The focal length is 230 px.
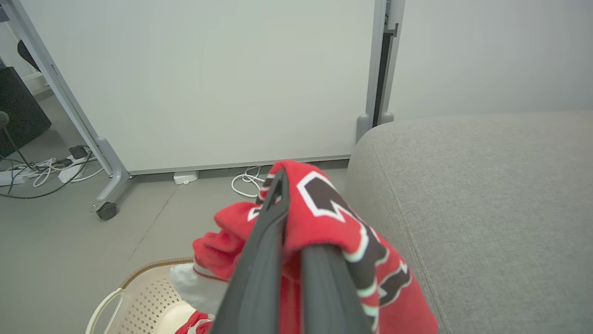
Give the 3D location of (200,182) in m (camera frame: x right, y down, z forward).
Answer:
(-0.386, 0.070, 0.927)

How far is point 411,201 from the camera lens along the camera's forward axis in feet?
0.976

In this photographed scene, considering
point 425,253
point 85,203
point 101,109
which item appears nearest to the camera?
point 425,253

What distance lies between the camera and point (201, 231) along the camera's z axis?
72.2 centimetres

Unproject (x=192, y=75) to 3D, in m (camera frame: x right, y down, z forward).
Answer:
(-0.308, -0.272, 0.676)

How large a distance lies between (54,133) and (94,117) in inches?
51.68

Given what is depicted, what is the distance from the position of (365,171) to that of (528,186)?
0.218 m

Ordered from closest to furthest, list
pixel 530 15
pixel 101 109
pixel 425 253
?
pixel 425 253, pixel 530 15, pixel 101 109

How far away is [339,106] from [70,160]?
1.385m

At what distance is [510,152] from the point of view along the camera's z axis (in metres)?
0.320

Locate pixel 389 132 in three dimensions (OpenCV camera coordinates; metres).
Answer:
(0.188, -0.064, 0.443)

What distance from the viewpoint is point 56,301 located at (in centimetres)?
56.8

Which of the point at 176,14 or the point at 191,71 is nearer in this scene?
the point at 176,14

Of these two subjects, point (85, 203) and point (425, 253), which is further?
point (85, 203)

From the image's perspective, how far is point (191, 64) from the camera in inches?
25.92

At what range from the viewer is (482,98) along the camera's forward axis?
706mm

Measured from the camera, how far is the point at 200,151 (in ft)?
2.769

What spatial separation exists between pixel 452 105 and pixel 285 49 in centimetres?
56.7

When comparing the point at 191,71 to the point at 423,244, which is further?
the point at 191,71

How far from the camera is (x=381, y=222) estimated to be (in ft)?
1.035

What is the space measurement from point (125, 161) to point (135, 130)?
6.72 inches

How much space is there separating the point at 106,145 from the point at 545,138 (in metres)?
1.204

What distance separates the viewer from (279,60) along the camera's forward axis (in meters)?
0.651
